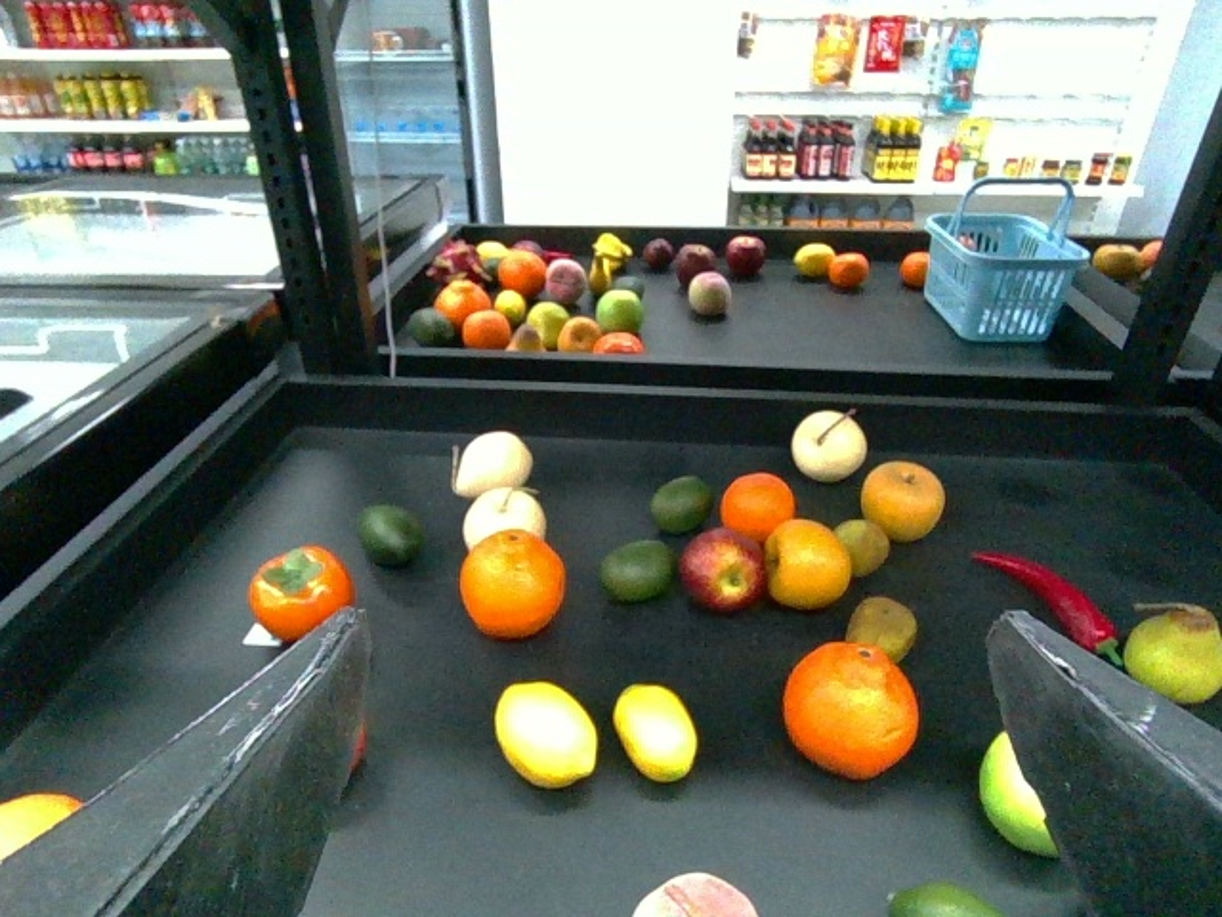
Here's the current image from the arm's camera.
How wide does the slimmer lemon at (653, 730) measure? 5.8 cm, roughly.
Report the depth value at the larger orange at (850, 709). Looks like 55.3 cm.
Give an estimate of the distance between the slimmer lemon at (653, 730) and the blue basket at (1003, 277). Somewhere around 124.6 cm.
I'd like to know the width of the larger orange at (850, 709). 10.0 cm or so.
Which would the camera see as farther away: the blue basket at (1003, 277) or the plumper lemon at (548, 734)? Looks like the blue basket.
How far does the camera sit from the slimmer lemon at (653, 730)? Looks like 57.8 cm.
